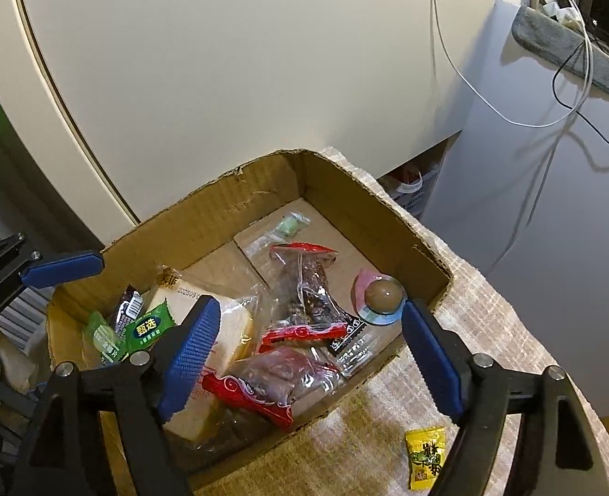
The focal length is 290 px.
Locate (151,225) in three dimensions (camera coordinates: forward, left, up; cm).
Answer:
(19.2, 11.5, 1.5)

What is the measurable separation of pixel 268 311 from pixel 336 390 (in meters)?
0.072

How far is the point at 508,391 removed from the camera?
56mm

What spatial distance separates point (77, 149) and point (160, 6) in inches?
4.70

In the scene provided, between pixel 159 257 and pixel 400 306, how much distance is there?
19.1 centimetres

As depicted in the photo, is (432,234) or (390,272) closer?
(390,272)

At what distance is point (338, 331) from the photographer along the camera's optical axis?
0.175 m

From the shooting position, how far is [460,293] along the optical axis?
0.681 feet

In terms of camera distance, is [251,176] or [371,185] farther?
[371,185]

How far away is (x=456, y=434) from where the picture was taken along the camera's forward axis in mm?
150

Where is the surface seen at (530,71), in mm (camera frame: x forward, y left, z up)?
(307, -401, 300)

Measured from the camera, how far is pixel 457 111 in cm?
45.7

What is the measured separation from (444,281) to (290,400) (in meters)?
0.110

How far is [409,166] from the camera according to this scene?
612 millimetres

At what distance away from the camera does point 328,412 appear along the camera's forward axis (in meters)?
0.120

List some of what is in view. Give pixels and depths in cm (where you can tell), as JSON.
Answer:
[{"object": "cardboard box", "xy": [223, 193], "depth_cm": 21.7}, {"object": "yellow packet", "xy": [424, 457], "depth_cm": 14.1}, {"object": "jelly cup", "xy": [381, 296], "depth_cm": 19.7}, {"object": "bagged bread slice", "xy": [223, 327]}, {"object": "green candy packet", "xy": [146, 329], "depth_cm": 16.1}]

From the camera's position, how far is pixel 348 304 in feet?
0.687

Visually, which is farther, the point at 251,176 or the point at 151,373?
the point at 251,176
